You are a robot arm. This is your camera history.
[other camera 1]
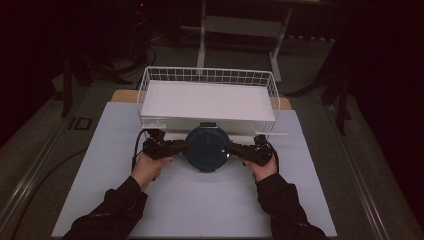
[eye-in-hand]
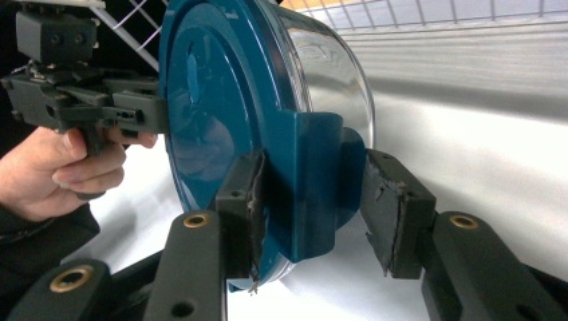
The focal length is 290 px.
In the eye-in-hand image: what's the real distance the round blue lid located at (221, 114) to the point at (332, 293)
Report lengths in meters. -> 0.119 meters
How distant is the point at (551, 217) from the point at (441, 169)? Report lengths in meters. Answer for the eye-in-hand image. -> 0.050 meters
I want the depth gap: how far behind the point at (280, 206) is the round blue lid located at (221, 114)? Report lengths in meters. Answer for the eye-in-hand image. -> 0.037 meters
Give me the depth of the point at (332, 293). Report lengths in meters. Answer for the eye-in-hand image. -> 0.168 meters
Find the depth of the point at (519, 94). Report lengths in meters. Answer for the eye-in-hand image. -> 0.161 meters
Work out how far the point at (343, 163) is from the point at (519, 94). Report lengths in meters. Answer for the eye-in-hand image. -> 0.130 meters
